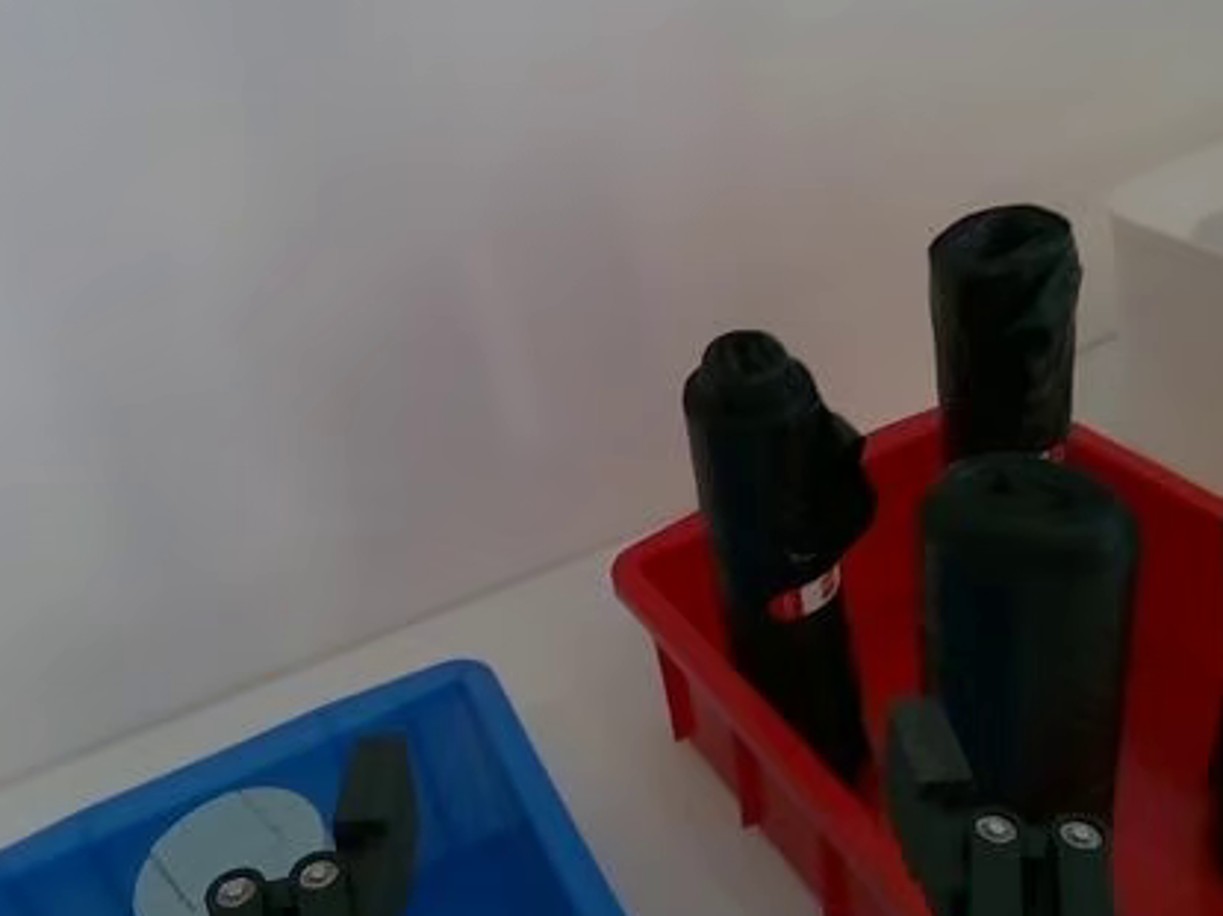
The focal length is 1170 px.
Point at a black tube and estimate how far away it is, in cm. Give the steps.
Position in the image: (788, 499)
Edges: (720, 571), (852, 543)
Span in the image = √((852 - 720)² + (571 - 543)²) = 135 px
Actual span ≈ 3.8 cm
Depth = focal length · actual span / span in the image = 1170 · 3.8 / 135 = 32.9 cm
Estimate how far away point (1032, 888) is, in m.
0.151
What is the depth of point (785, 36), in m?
0.466
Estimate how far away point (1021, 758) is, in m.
0.246
